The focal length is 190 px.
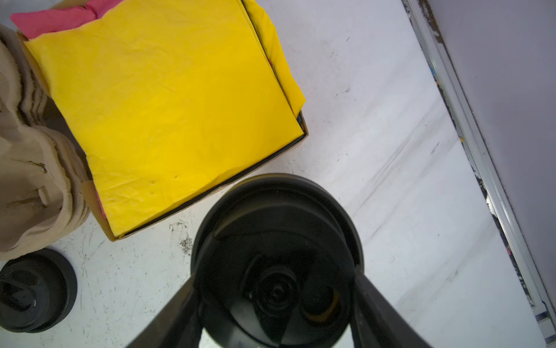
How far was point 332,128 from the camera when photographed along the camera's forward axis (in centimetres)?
23.5

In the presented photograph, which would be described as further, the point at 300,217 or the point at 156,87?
the point at 156,87

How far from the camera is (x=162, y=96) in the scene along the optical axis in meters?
0.19

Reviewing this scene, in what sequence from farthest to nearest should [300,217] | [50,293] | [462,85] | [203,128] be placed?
[462,85]
[50,293]
[203,128]
[300,217]

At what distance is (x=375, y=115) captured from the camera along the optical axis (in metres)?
0.23

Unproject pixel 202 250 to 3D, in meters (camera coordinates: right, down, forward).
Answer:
(-0.030, 0.032, 0.081)

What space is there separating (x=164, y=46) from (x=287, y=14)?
0.15 m

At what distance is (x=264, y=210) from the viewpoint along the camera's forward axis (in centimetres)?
8.1

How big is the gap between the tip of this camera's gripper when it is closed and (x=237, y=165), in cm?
11.5

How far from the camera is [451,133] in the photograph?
0.23 m

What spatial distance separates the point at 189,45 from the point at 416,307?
0.37 meters

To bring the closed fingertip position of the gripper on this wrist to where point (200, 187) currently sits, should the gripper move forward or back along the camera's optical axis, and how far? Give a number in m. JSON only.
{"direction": "forward", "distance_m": 0.097}

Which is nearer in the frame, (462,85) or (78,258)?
(78,258)

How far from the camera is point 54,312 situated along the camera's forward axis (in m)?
0.22

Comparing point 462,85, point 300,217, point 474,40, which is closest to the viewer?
point 300,217

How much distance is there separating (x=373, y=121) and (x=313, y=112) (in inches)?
2.92

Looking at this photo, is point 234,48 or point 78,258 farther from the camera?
point 78,258

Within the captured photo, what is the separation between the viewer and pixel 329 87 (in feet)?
0.77

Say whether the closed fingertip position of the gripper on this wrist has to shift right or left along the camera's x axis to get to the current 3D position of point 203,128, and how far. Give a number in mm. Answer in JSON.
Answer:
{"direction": "left", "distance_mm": 70}

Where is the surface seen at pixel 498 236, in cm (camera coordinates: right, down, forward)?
(26.6, 7.6, 23.1)

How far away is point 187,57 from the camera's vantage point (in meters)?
0.19

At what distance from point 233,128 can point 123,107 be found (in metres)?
0.11

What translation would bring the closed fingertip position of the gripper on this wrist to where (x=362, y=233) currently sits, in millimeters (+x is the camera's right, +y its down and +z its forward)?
(105, 22, 138)

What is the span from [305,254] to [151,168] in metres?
0.18

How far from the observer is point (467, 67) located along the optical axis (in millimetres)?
267

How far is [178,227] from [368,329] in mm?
227

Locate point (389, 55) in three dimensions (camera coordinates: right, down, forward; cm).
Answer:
(14.0, -12.8, 23.6)
